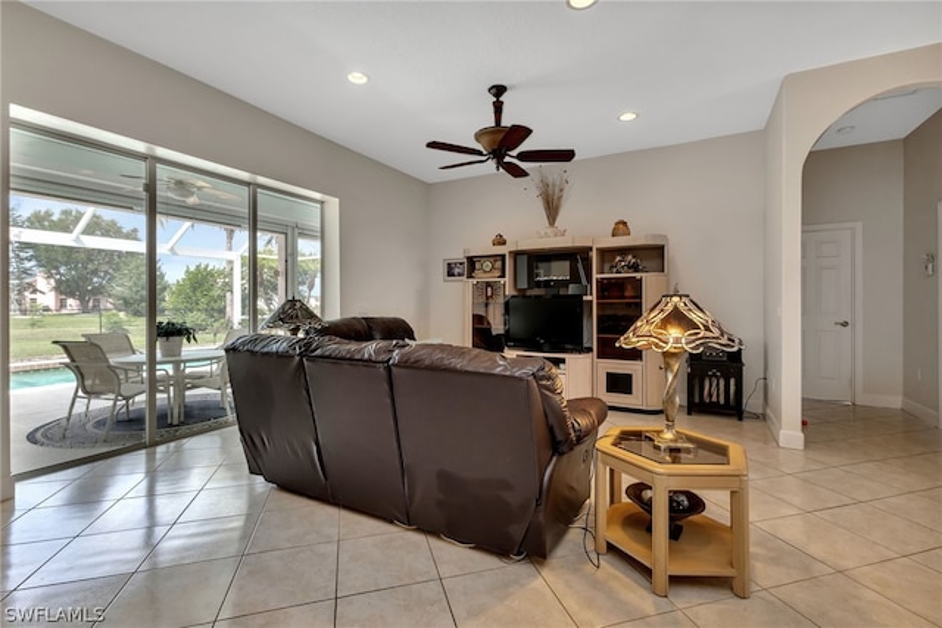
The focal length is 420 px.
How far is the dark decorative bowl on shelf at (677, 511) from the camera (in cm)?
193.7
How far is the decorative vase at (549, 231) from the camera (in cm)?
526.6
